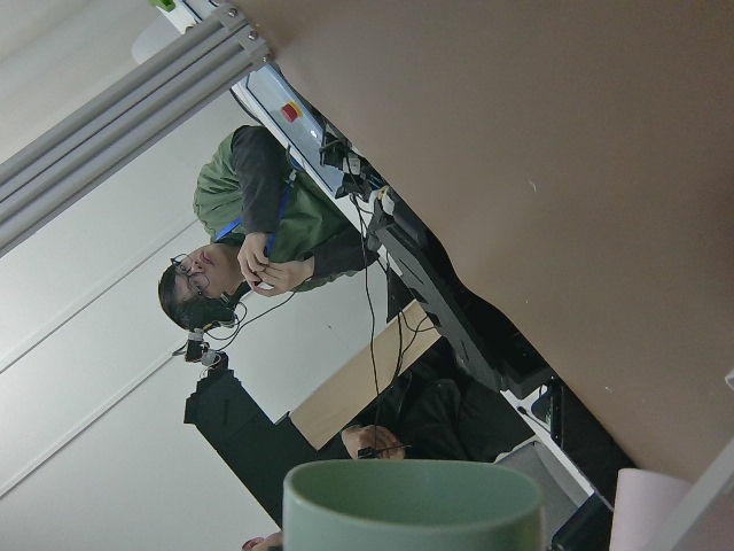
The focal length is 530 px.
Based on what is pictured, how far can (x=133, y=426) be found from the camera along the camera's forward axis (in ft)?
7.861

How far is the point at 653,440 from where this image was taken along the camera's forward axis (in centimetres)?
48.6

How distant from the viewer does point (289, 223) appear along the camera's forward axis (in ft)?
4.911

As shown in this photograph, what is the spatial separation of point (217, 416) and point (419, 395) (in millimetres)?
594

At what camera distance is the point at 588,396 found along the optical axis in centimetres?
53.6

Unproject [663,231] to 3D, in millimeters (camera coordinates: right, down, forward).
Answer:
(160, -26, 288)

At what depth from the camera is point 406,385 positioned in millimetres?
1510

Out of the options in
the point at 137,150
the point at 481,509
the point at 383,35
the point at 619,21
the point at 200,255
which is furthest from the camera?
the point at 200,255

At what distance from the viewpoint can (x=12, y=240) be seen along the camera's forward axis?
0.507 metres

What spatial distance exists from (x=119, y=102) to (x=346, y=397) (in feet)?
2.532

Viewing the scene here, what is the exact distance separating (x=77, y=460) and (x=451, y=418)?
5.986ft

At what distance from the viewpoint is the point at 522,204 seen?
38.5 cm

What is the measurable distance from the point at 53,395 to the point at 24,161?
2236mm

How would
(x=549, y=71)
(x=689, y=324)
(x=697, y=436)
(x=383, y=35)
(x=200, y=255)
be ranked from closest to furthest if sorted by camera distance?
(x=549, y=71) → (x=689, y=324) → (x=383, y=35) → (x=697, y=436) → (x=200, y=255)

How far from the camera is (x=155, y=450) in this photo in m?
2.384

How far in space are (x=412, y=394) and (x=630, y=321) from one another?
1.151 metres

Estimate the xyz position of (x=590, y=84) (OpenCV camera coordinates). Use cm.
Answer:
(10.8, -9.4, 25.8)

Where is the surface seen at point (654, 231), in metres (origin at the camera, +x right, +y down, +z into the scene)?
(0.158, -0.026, 0.294)

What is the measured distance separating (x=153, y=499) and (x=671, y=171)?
257.1 cm

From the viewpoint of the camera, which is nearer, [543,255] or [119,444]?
[543,255]

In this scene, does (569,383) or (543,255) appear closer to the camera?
(543,255)

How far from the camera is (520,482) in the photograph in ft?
0.531

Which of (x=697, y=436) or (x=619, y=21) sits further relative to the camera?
(x=697, y=436)
